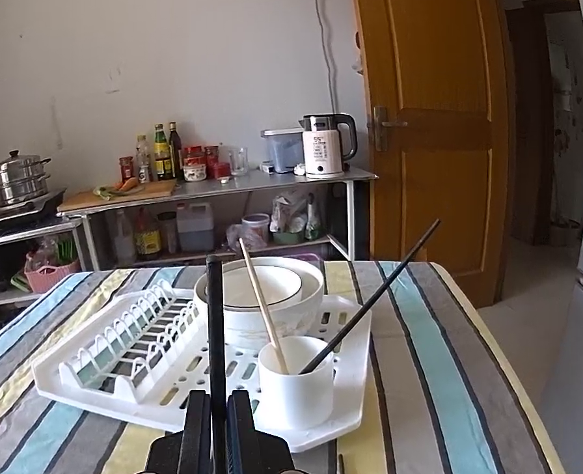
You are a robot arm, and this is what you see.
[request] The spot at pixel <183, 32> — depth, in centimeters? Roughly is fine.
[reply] 164 cm
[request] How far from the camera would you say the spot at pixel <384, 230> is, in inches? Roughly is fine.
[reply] 68 in
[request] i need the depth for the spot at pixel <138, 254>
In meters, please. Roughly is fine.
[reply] 1.72 m
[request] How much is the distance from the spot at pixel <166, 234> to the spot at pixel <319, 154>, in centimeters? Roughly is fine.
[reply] 77 cm
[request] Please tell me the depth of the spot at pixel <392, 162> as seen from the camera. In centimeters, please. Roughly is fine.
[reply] 163 cm
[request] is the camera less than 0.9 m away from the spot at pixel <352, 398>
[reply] yes
